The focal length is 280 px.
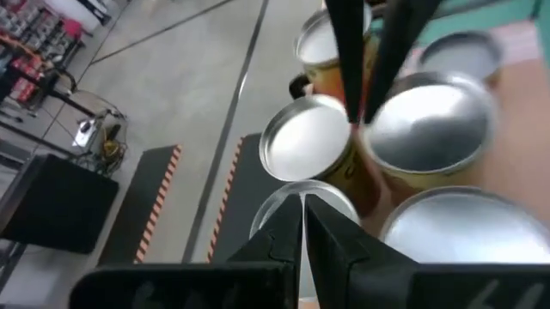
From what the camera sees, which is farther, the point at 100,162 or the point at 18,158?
the point at 100,162

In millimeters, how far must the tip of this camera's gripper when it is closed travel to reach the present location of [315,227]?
27

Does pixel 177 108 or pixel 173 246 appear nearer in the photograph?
pixel 173 246

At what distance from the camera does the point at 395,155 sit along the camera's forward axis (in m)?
0.15

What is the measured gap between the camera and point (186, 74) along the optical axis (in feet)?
8.68

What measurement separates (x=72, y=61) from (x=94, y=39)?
1.815 feet

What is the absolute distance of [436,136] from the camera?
14.7 centimetres

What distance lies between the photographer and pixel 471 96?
0.15 m

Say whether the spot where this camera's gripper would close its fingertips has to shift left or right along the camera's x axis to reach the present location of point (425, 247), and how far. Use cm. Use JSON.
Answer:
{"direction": "right", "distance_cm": 5.7}

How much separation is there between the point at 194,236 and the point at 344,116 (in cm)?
164.1

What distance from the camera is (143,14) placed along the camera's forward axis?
13.401ft

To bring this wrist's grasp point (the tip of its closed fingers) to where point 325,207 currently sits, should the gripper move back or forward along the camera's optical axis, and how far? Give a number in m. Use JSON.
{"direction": "back", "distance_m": 0.019}

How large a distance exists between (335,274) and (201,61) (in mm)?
2827

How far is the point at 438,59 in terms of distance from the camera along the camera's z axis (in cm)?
24.4

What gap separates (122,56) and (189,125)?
7.728 ft

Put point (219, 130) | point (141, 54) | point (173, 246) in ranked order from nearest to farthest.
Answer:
point (173, 246) < point (219, 130) < point (141, 54)

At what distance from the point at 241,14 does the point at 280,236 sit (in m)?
2.98

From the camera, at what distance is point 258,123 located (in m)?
1.84

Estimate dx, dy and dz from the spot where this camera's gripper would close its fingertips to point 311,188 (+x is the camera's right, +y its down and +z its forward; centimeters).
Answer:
(1.1, 0.0, 6.2)

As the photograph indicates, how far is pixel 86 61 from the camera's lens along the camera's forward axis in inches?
174.75

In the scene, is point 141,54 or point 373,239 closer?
point 373,239

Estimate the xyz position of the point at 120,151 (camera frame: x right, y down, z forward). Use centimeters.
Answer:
(-146.6, -5.3, 258.9)

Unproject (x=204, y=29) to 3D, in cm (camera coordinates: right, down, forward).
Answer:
(-77.2, -134.2, 291.2)

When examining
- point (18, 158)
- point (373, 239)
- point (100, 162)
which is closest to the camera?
point (373, 239)

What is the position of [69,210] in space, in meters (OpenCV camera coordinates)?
(-1.489, 0.383, 1.968)

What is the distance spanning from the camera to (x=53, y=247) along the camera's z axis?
73.70 inches

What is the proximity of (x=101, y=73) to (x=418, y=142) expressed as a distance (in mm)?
4585
